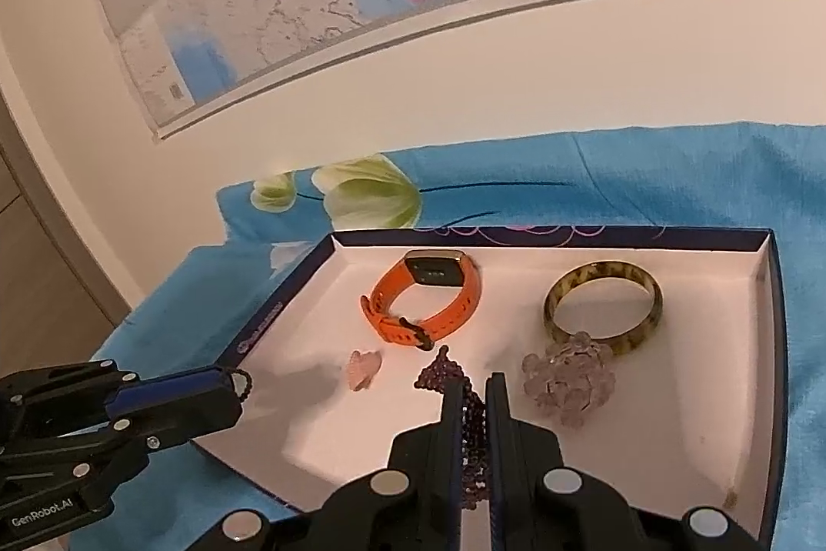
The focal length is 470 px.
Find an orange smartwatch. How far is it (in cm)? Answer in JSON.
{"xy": [447, 268], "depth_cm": 28.2}
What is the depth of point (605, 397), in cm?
19.0
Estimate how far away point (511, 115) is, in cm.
33.0
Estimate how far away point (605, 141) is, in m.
0.296
